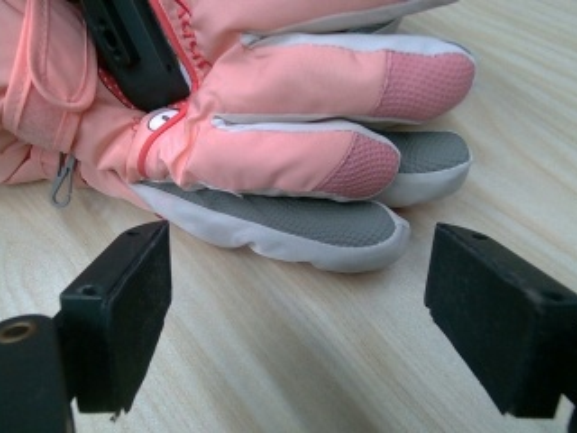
**how far apart the spot at x=379, y=163 and the spot at x=273, y=349
Measure in meters.**
0.071 m

**Which is closer: the spot at x=435, y=300, the spot at x=498, y=184?**
the spot at x=435, y=300

**The spot at x=509, y=271 and the spot at x=498, y=184: distance in meters?**
0.102 m

**Can you estimate how far the spot at x=435, y=300 is from the spot at x=437, y=190 in meters?**
0.062 m

**Say the depth of the spot at x=437, y=190. Measure in meters.**
0.143 m

**Give me the depth of the spot at x=73, y=56. Measure in meters.**
0.134 m

